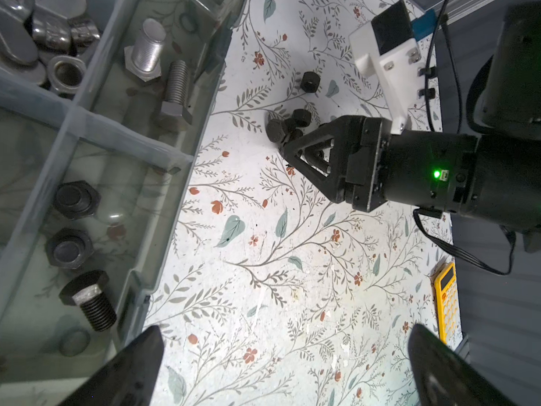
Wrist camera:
Tell me how far into the scene the spot at (268, 320) sits, measured from the camera. Report lengths in mm.

258 mm.

How far would I have to move to get from the spot at (56, 329) to the spot at (150, 159) in a straight line in mm?

116 mm.

Given the spot at (56, 329) and the spot at (402, 211), return the one closer to the camera.

The spot at (56, 329).

How far into the scene is the spot at (445, 231), counting from the camera in mm?

539 mm.

how far away is the spot at (409, 314) from the camera in this shot
Report lengths in mm.

426 mm.

What is the distance between the camera and the spot at (194, 39) in mm?

220 mm.

